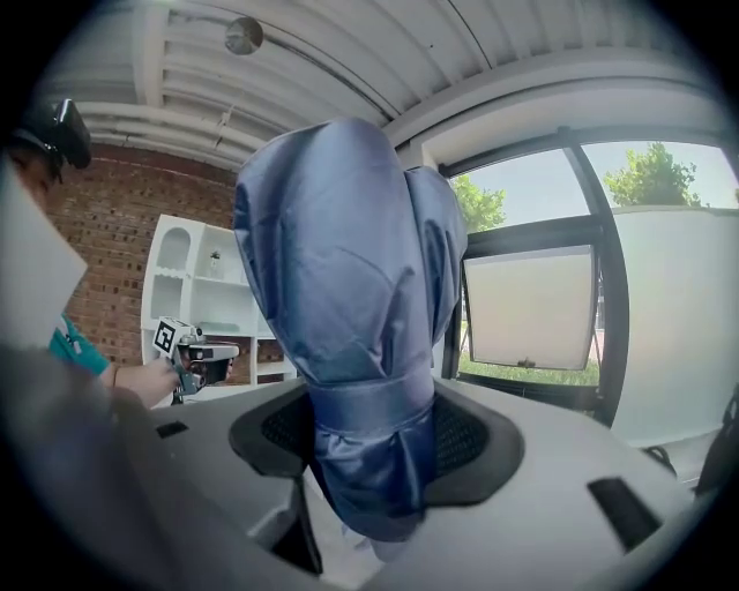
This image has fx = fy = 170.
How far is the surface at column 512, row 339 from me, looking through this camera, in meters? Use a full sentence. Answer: Relative to the camera, the surface at column 512, row 339 sits at a depth of 0.937 m.
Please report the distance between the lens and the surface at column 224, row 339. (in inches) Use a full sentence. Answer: In this image, the depth of the surface at column 224, row 339 is roughly 42.5 in.
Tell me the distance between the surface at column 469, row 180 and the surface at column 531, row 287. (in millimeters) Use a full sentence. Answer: As the crow flies, the surface at column 469, row 180 to the surface at column 531, row 287 is 884 mm.
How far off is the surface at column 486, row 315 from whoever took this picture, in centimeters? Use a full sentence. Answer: Measured from the camera, the surface at column 486, row 315 is 104.2 cm away.
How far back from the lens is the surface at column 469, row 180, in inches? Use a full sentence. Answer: Along the camera's viewing axis, the surface at column 469, row 180 is 42.3 in out.
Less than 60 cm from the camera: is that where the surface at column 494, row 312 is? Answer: No
